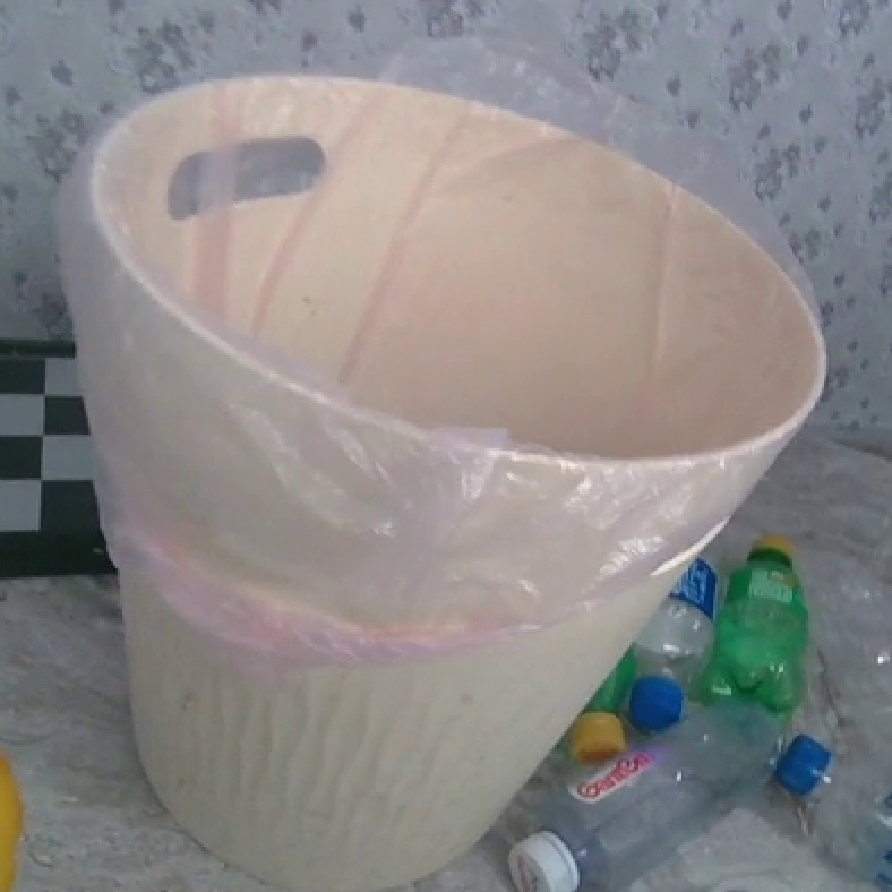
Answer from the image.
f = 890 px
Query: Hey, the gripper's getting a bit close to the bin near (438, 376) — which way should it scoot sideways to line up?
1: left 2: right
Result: 1
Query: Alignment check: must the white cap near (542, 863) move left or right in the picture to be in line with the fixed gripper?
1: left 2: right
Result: 1
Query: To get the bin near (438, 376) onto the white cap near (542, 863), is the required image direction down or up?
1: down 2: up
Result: 1
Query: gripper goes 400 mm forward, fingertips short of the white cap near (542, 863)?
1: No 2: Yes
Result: 1
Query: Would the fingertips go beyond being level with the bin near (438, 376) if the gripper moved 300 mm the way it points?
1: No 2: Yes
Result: 1
